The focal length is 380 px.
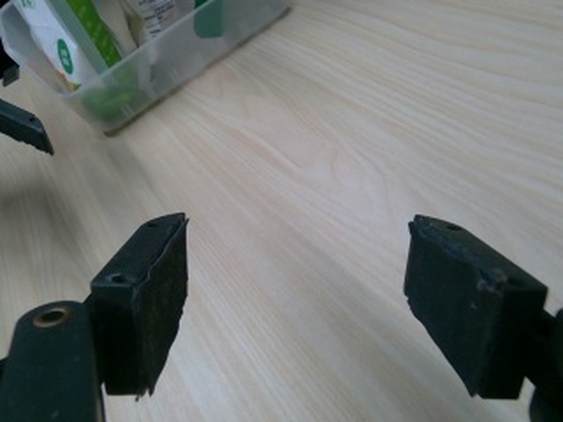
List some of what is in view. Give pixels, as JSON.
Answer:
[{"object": "clear box", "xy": [152, 76]}]

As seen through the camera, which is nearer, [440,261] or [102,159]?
[440,261]

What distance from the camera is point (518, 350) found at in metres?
0.072

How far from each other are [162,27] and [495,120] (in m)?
0.256

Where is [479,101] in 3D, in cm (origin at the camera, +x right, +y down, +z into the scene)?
(11.4, -6.4, 22.7)

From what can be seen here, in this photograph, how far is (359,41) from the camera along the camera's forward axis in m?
0.295

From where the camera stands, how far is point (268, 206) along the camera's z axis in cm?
23.0

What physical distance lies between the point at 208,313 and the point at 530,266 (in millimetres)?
151

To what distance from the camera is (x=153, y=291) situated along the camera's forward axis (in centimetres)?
7.4

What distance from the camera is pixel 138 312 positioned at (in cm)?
6.7

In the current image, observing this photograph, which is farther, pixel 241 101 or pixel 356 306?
pixel 241 101

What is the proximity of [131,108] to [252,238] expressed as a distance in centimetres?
18.1

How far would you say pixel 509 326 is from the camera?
0.071m

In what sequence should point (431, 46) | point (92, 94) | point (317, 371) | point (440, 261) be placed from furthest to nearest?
point (92, 94) > point (431, 46) > point (317, 371) > point (440, 261)

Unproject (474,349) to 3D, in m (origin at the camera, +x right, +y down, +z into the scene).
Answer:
(0.038, 0.027, 0.077)

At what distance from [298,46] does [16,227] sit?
272mm

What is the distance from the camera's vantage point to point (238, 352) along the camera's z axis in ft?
0.603

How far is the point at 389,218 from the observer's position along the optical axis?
7.91 inches
